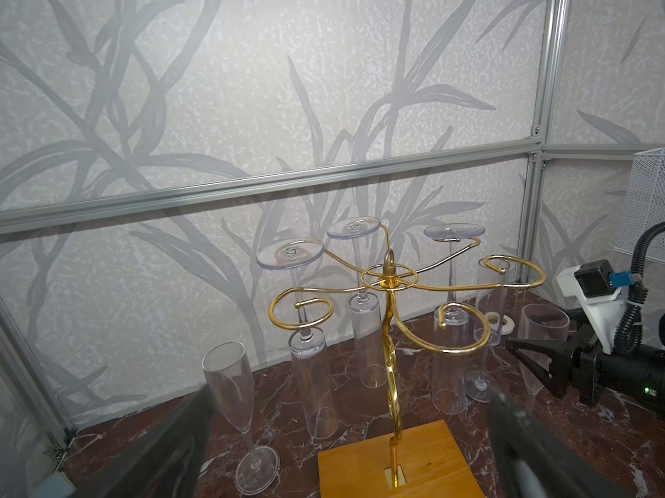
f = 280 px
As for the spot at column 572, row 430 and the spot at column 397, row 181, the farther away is the spot at column 397, row 181.
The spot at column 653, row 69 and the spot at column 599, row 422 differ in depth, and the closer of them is the spot at column 599, row 422.
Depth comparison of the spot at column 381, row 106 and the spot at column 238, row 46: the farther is the spot at column 381, row 106.
